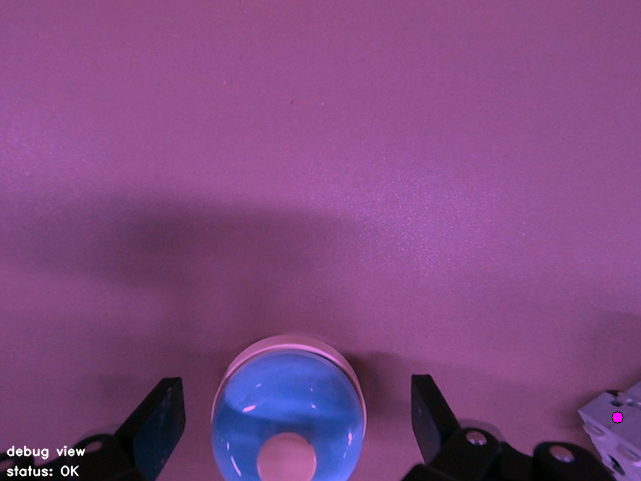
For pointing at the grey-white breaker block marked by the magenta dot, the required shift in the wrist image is down.
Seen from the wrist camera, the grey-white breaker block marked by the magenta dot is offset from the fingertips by 13.1 centimetres to the right.
